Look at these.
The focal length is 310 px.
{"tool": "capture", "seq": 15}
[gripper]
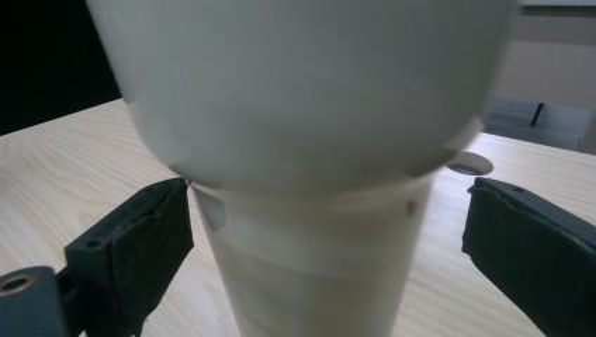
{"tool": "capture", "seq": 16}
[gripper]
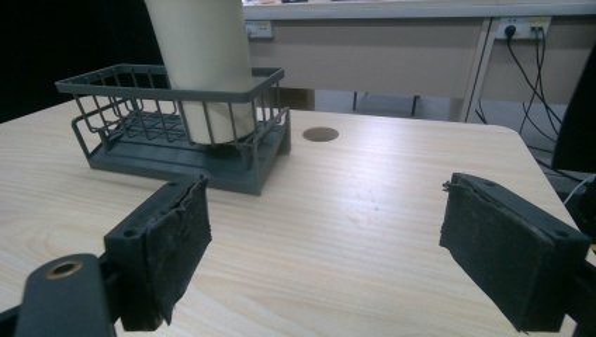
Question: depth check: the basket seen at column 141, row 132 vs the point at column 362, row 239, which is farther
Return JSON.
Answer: {"result": "basket seen at column 141, row 132"}

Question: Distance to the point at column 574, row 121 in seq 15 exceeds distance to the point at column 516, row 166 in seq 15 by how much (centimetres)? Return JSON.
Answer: {"result_cm": 152.9}

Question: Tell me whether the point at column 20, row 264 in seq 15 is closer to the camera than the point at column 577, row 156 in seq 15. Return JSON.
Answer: {"result": true}

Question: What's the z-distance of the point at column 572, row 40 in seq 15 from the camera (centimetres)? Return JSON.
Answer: {"result_cm": 110.6}

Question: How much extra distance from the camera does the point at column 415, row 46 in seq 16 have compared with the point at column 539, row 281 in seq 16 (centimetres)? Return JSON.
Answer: {"result_cm": 134.6}

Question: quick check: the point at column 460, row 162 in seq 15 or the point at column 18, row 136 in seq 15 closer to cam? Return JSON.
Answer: {"result": "point at column 460, row 162 in seq 15"}

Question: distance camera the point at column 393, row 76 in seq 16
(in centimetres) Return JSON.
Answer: {"result_cm": 152.3}

